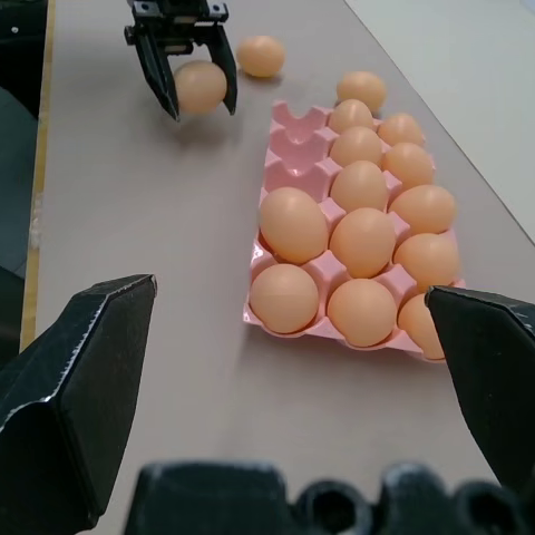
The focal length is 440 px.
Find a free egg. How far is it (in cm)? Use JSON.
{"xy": [260, 56], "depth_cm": 43.0}
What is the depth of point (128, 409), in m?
0.08
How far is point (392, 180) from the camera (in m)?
0.33
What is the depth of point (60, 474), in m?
0.06
